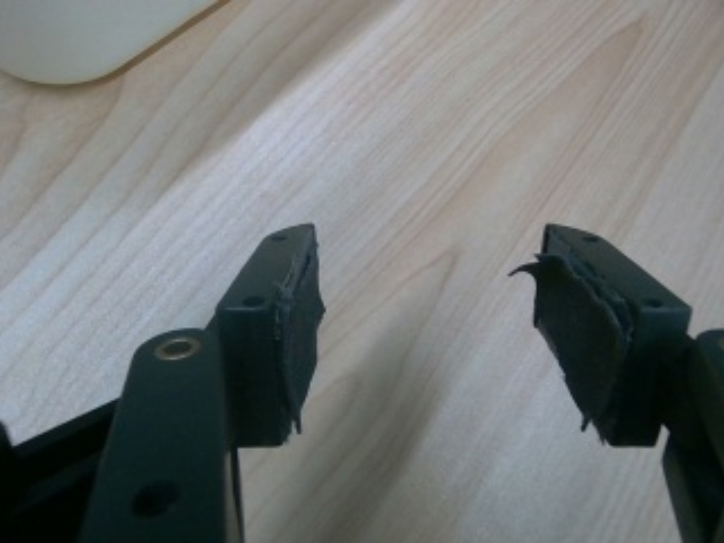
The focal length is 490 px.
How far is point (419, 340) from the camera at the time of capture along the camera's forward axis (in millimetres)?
139

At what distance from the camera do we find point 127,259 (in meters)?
0.14

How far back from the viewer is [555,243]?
0.325 ft

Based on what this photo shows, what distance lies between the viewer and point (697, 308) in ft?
0.49

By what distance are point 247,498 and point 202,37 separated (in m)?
0.15

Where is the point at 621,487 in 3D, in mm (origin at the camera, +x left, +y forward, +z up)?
(-70, 128, -59)

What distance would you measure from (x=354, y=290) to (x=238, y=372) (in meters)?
0.07

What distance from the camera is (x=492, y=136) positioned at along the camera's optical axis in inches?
6.65

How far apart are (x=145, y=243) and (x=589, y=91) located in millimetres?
165

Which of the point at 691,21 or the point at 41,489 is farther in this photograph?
the point at 691,21

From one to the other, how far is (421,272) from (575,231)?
0.06m

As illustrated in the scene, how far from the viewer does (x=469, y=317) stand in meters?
0.14

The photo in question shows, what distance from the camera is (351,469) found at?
124 millimetres

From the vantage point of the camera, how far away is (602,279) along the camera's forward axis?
0.08 meters

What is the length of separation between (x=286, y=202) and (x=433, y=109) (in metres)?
0.06

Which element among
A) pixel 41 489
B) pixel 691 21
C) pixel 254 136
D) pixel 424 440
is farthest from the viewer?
pixel 691 21

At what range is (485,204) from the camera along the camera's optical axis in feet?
0.52

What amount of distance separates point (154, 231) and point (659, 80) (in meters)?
0.20

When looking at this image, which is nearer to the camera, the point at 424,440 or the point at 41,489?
the point at 41,489

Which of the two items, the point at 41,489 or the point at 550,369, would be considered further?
the point at 550,369

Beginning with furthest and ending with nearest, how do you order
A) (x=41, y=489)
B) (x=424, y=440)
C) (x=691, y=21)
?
(x=691, y=21), (x=424, y=440), (x=41, y=489)

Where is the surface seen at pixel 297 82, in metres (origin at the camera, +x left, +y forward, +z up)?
(0.022, 0.169, 0.065)

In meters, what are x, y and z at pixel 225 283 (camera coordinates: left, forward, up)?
(0.038, 0.140, -0.004)
